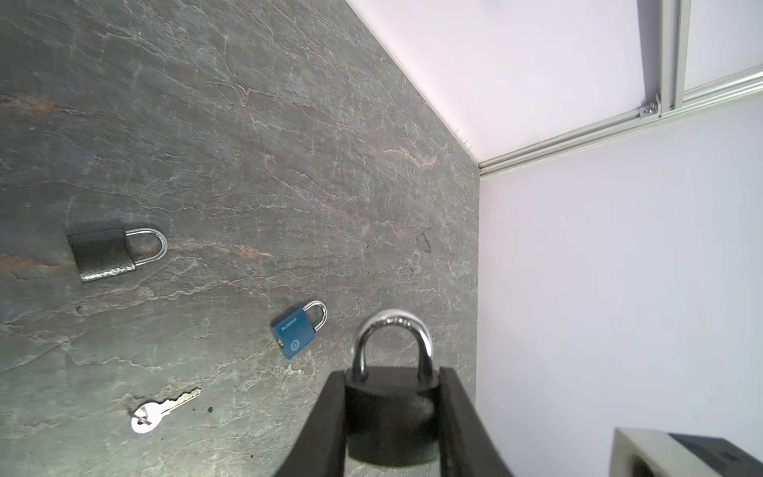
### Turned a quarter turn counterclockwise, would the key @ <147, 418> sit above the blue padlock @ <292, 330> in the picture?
no

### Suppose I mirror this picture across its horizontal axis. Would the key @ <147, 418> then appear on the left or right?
left

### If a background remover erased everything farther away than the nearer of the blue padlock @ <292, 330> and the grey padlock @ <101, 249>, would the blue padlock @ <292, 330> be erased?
yes

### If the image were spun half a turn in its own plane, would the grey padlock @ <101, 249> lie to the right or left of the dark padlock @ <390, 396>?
right

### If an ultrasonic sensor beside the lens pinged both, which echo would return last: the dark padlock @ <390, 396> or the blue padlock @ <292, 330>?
the blue padlock

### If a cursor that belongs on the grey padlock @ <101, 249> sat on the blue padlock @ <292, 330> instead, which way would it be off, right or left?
right

